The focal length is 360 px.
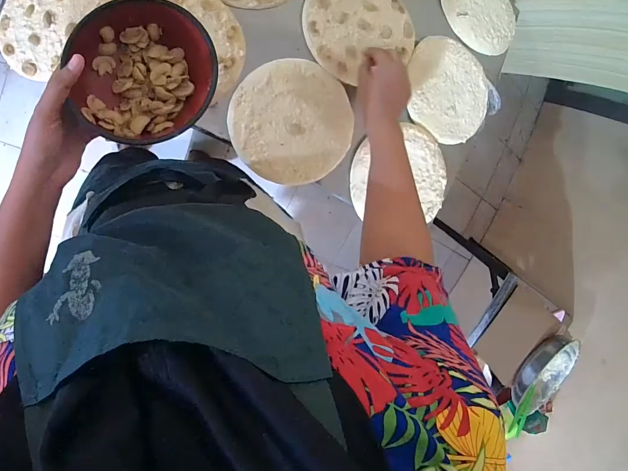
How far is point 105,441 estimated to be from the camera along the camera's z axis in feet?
0.40

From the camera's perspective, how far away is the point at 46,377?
0.14m

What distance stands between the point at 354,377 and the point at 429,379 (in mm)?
49

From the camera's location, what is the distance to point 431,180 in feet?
2.12

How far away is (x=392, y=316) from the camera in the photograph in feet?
1.00

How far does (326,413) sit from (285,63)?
1.639 feet

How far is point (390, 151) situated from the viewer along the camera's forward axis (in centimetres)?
45.4

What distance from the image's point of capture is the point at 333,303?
9.97 inches

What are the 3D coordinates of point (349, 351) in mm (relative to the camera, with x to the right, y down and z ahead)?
(23, 68, 209)

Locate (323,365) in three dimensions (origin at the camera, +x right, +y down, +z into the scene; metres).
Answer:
(0.007, 0.072, 0.194)

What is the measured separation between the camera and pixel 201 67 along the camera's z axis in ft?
1.03

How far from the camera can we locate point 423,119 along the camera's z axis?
0.62m

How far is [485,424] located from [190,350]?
0.17 meters

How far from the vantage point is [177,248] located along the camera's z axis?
22.9 cm

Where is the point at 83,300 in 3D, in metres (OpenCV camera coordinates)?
(-0.131, 0.038, 0.175)

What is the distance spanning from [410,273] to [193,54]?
30.6 centimetres

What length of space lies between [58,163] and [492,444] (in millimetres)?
389
